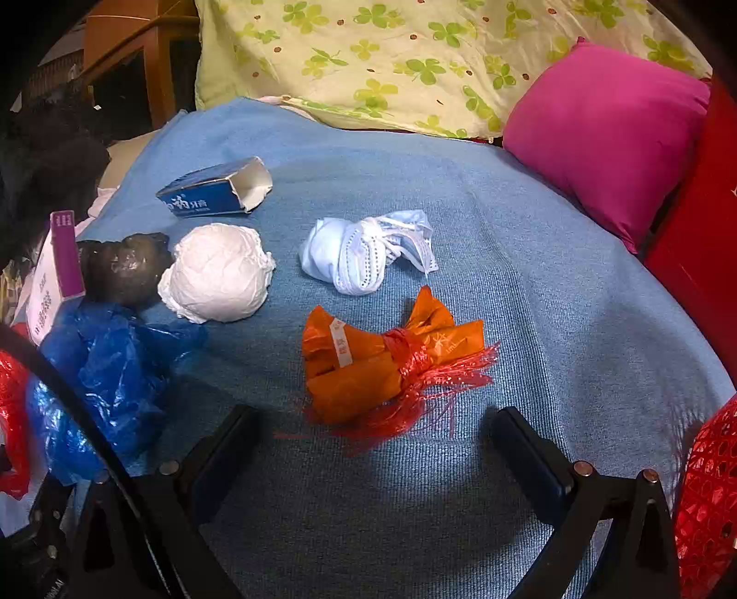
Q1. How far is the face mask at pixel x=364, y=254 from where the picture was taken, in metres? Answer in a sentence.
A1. Seen from the camera, the face mask at pixel x=364, y=254 lies at a depth of 0.134 metres.

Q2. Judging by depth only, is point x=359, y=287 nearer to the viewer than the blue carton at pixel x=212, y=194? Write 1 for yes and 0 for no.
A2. 1

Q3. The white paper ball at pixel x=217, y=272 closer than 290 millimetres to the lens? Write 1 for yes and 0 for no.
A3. 1

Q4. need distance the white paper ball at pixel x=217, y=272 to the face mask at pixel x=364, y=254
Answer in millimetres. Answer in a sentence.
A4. Measured point to point, the white paper ball at pixel x=217, y=272 and the face mask at pixel x=364, y=254 are 72 millimetres apart.

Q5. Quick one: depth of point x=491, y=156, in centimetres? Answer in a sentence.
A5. In this image, the depth of point x=491, y=156 is roughly 38.4 centimetres.

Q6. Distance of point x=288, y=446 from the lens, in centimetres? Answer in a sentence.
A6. The estimated depth of point x=288, y=446 from the camera is 9.8 centimetres.

